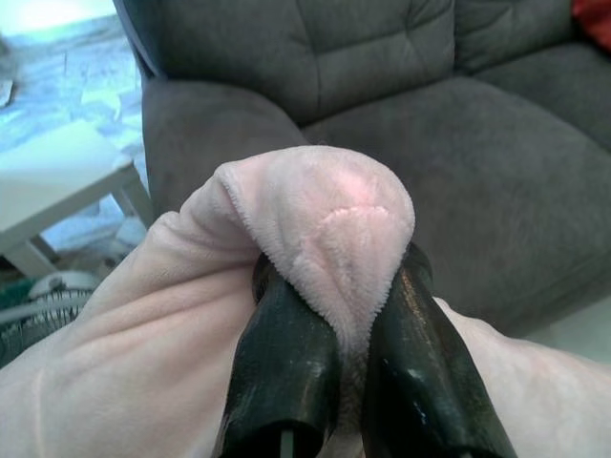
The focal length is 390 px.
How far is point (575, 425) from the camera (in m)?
0.124
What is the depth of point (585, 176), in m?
0.612
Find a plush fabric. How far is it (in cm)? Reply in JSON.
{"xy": [508, 183], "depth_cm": 59.3}
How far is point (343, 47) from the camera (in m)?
0.757
